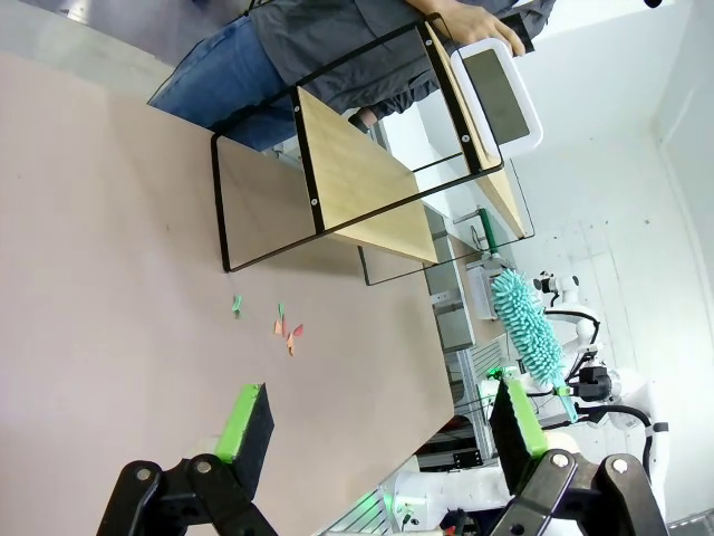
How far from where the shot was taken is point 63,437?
0.888ft

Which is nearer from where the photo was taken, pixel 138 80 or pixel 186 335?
pixel 186 335

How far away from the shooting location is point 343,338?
0.746 m

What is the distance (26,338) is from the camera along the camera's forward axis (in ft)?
0.872

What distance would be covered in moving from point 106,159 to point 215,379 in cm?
29.8

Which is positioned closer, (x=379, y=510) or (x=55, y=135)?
(x=55, y=135)

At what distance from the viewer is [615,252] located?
375.5cm

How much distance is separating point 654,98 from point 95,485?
4630 millimetres

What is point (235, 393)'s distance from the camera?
48.0 cm

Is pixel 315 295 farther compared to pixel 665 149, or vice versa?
pixel 665 149

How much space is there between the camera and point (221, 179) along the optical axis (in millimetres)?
567

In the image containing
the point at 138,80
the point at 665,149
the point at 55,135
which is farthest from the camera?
the point at 665,149

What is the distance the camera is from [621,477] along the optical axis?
81 millimetres

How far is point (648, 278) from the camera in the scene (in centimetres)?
353.5

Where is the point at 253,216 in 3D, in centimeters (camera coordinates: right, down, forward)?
(-17.6, -11.5, 61.4)

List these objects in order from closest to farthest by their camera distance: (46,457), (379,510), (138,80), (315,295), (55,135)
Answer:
1. (46,457)
2. (55,135)
3. (315,295)
4. (379,510)
5. (138,80)

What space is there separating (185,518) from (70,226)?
37.4 centimetres

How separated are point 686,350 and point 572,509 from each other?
4580 mm

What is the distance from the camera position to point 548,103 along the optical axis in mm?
3148

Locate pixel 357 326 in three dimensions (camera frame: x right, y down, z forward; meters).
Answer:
(-0.016, 0.076, 0.811)

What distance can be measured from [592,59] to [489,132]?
3.193 meters

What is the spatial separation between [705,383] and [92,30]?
5592 mm

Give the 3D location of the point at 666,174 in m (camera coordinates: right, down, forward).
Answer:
(3.333, -1.262, 3.453)
